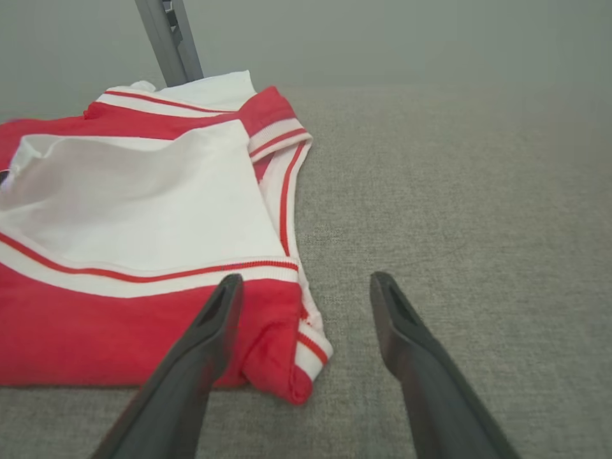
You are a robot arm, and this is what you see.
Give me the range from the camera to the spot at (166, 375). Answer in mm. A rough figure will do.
Approximately 65 mm.
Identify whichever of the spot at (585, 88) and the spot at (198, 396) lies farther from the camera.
The spot at (585, 88).
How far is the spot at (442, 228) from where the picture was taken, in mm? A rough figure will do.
Approximately 159 mm.
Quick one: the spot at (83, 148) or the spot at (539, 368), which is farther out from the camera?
The spot at (83, 148).
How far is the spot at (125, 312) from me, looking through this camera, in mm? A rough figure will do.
Approximately 117 mm.
